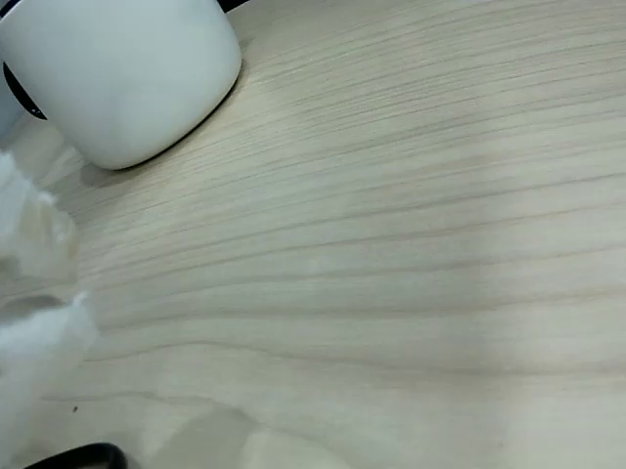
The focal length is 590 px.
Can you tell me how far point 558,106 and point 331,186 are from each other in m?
0.059

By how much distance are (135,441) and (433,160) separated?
9.2 cm

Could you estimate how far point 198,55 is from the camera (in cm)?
18.6

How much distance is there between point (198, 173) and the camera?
0.595ft

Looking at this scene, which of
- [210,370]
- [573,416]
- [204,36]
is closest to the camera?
[573,416]

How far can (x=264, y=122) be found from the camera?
0.599 feet

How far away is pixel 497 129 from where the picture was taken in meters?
0.126

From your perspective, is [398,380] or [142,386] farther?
[142,386]

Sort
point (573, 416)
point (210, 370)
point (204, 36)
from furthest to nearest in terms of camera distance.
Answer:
point (204, 36) > point (210, 370) > point (573, 416)

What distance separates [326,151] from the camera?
15.3 cm

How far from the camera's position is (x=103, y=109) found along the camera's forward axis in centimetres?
17.9

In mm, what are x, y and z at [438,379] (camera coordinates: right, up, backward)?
(16, -22, -92)

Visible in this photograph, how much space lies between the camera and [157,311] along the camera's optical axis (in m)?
0.142

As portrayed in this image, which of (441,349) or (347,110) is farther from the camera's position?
(347,110)

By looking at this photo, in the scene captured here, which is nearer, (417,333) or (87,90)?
(417,333)

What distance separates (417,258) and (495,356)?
29mm

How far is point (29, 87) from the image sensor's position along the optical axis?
0.168m

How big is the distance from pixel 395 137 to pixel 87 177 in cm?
16.2

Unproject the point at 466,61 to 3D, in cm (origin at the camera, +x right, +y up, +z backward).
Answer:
(3.5, 5.2, -15.1)

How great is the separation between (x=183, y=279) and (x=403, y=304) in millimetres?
66

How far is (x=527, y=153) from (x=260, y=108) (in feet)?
0.341

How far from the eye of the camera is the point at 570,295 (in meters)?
0.089

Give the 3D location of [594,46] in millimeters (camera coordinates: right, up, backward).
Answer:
(67, 53, -130)
